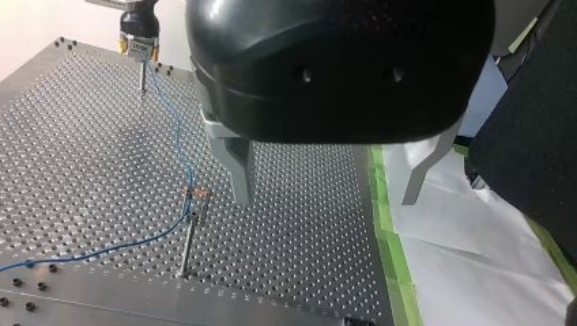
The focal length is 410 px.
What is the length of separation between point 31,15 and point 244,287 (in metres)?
0.97

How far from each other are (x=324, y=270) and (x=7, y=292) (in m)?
0.44

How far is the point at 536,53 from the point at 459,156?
324 millimetres

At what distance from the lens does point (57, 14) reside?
1.13m

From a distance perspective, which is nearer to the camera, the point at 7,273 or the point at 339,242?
the point at 7,273

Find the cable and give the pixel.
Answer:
(177, 136)

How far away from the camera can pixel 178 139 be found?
857mm

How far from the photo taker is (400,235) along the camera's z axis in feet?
2.68

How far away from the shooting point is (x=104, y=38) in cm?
110.1

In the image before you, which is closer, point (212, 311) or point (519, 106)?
point (212, 311)

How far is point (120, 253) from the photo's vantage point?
60.7 cm

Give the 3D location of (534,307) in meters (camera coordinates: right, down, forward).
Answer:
(0.444, 0.244, 0.764)

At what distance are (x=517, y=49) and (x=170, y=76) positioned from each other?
3.732ft

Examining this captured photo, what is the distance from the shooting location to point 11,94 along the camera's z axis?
81.8 cm

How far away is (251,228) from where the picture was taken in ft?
2.35

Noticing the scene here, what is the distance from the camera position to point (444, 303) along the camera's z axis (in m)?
0.71

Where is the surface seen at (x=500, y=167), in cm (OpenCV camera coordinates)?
(50.4, -2.0, 101.1)

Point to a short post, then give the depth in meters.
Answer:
[142, 75], 0.942 meters

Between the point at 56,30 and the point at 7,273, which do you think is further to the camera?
the point at 56,30
